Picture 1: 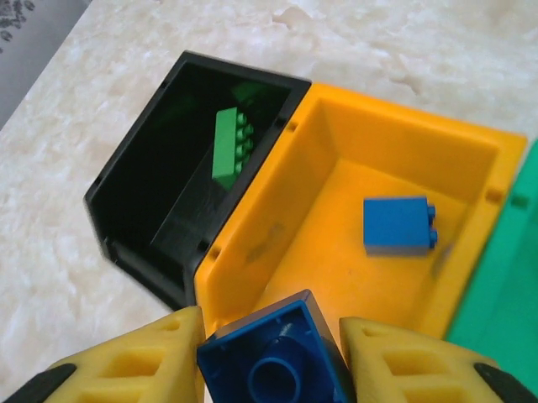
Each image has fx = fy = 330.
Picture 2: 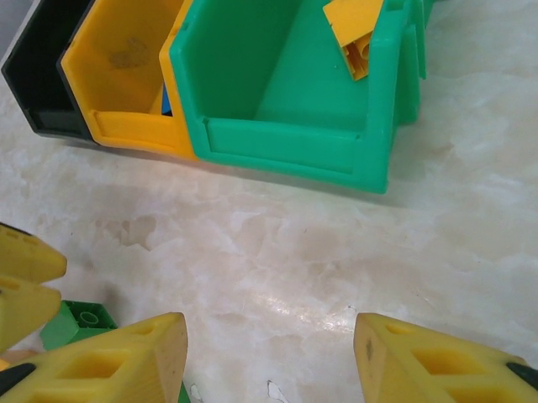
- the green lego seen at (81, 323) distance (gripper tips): 7 inches
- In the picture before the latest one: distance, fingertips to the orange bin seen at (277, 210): 5 inches
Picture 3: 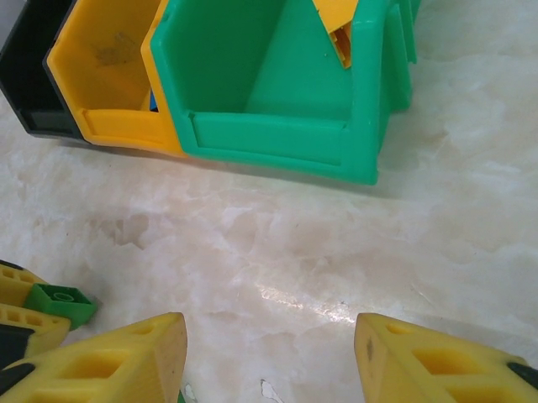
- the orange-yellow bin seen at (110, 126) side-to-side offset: Left by 5 inches
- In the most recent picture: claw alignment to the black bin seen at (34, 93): Left by 9 inches, up by 1 inch
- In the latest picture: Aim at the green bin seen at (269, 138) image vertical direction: Up
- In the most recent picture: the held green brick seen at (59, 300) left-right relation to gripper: Left
